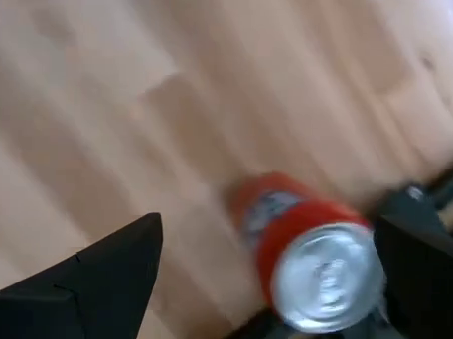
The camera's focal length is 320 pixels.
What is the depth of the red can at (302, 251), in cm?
15.1
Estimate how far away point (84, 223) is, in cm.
24.8
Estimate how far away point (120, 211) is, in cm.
25.1
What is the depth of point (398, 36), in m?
0.268
